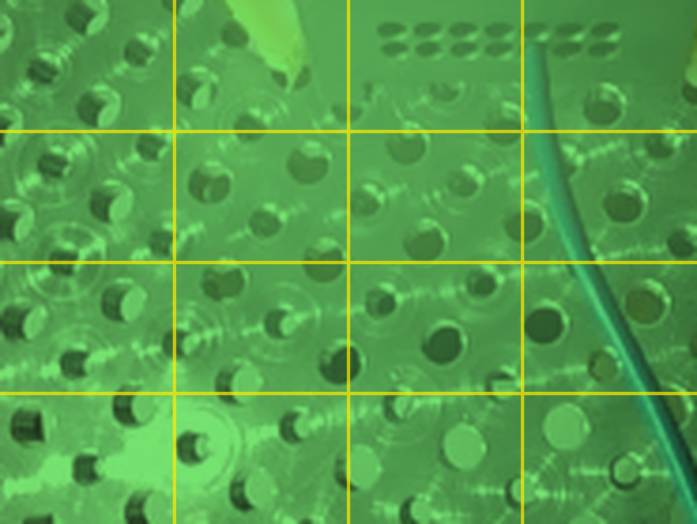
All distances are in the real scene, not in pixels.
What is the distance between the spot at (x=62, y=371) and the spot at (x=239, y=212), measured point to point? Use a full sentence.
Between the spot at (x=62, y=371) and the spot at (x=239, y=212), the distance is 45 mm.
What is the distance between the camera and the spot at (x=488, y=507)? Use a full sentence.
The spot at (x=488, y=507) has a depth from the camera of 212 mm.
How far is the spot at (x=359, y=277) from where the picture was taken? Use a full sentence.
In camera coordinates, the spot at (x=359, y=277) has a depth of 223 mm.
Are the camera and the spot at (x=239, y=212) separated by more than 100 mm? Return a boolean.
true
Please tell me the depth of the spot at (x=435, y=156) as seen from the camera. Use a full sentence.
The spot at (x=435, y=156) has a depth from the camera of 224 mm.
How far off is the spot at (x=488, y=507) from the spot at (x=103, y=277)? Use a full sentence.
In the real scene, the spot at (x=103, y=277) and the spot at (x=488, y=507) are separated by 87 mm, point to point.
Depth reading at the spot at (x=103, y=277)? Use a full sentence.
The camera is separated from the spot at (x=103, y=277) by 233 mm.
